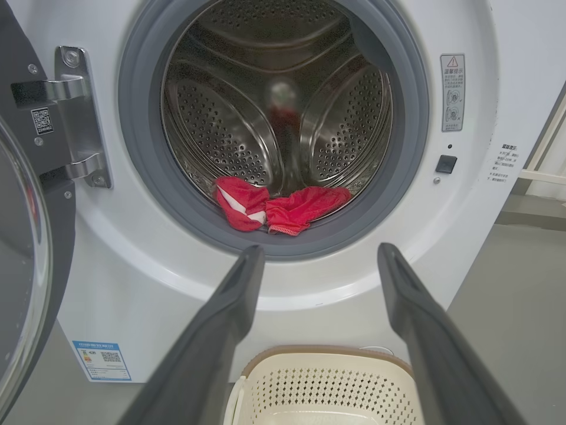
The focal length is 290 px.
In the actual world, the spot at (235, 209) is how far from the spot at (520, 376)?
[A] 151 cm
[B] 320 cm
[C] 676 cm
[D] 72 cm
[D] 72 cm

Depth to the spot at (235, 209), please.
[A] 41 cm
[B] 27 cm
[A] 41 cm

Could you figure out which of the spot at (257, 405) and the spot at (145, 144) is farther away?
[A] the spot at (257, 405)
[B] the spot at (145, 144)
[A] the spot at (257, 405)

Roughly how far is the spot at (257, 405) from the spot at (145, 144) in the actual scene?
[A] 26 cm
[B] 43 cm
[B] 43 cm

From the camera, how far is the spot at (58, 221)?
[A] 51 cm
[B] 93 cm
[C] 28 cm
[C] 28 cm

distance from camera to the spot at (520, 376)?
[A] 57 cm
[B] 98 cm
[A] 57 cm

